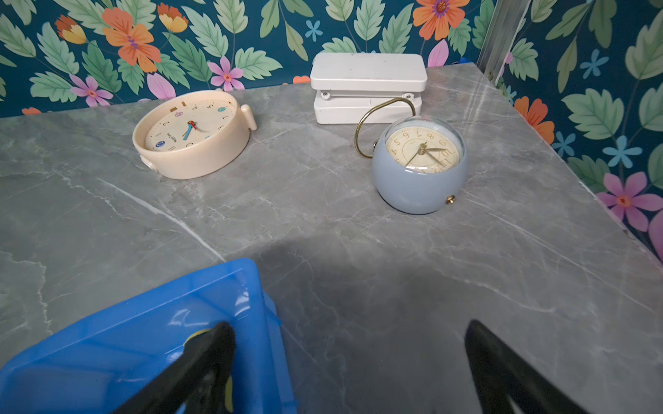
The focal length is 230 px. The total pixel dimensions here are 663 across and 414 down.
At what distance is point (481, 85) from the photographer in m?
0.35

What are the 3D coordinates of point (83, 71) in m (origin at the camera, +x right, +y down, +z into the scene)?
(-0.444, -0.200, 0.391)

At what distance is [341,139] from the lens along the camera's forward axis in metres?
0.30

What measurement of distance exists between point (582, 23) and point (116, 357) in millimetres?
515

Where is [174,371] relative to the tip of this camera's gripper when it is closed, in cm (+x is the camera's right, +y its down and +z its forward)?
(-4.8, -0.4, -2.8)

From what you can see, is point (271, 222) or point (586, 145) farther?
point (586, 145)

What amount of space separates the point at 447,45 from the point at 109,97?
60.5cm

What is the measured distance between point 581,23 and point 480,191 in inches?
9.02

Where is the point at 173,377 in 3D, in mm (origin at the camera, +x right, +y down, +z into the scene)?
(-49, 47, 65)

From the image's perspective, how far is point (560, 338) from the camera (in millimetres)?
157

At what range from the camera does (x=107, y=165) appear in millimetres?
303

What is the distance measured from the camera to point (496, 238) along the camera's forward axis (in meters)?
0.20

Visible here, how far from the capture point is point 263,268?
0.20 meters

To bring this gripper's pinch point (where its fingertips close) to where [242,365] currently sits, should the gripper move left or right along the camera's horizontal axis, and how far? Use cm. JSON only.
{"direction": "left", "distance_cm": 7.0}

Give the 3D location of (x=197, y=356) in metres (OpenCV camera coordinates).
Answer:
(-0.048, 0.047, 0.074)

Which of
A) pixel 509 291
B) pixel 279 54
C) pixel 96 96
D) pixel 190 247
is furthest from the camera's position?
pixel 96 96

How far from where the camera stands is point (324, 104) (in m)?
0.30

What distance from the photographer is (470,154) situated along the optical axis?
267 mm

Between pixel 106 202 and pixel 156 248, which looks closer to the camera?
pixel 156 248

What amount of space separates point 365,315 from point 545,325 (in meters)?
0.12

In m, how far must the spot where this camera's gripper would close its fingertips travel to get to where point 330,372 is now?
0.08

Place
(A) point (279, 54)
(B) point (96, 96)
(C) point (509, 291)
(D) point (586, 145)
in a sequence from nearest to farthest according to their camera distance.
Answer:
(C) point (509, 291), (D) point (586, 145), (A) point (279, 54), (B) point (96, 96)

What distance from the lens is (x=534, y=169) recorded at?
247mm

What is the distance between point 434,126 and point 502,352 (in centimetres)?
18.5

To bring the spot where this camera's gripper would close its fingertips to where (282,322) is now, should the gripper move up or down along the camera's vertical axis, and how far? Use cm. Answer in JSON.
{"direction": "down", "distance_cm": 3.6}

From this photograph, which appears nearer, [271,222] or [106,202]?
[271,222]

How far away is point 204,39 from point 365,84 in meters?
0.29
